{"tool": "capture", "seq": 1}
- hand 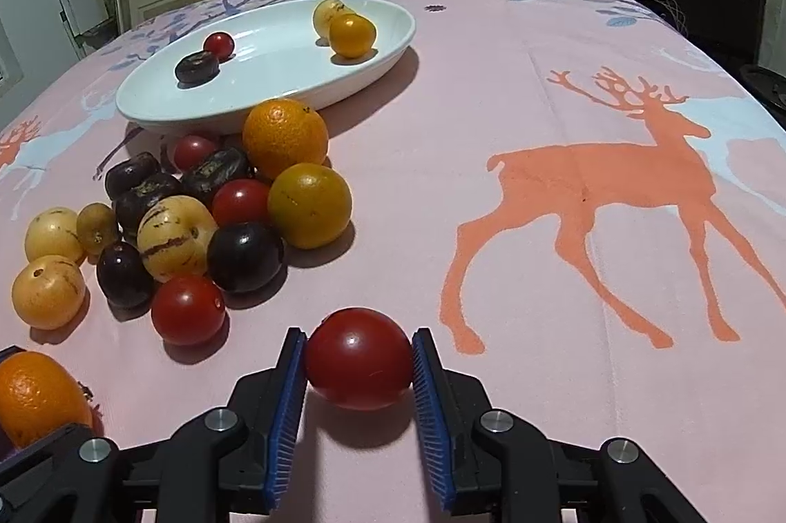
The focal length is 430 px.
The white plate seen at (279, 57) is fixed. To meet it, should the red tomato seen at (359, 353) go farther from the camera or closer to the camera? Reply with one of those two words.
Farther.
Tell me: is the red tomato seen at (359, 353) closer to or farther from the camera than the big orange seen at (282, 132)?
Closer.
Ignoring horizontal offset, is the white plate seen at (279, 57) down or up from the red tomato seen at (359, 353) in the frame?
Up.
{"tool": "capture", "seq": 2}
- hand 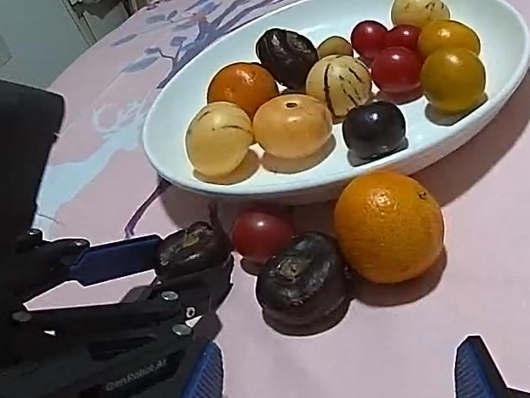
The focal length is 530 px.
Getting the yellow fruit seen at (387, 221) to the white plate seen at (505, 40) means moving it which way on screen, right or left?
Right.
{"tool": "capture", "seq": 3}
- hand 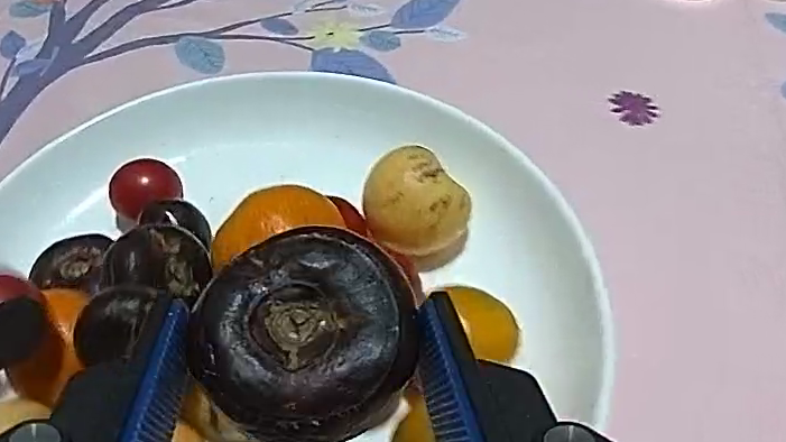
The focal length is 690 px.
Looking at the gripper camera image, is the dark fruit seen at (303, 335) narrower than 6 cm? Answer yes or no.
Yes.
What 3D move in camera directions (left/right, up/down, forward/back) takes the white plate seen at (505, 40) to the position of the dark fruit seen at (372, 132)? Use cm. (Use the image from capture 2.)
8.8 cm to the left, 6.9 cm down and 4.3 cm back.
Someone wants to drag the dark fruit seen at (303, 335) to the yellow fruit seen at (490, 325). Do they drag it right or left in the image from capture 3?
Right.
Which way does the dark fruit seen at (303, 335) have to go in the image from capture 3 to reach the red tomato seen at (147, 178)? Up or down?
Up.
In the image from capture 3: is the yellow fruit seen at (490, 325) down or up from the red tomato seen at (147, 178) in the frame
Down.
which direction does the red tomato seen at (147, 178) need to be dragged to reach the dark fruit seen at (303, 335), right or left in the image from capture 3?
Right.
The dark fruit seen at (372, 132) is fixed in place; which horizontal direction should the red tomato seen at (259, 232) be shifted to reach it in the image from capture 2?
Right.
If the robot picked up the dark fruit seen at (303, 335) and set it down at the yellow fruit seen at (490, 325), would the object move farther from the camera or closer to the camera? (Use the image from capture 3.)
Farther.
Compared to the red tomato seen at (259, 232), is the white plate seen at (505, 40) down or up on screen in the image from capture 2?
Up.
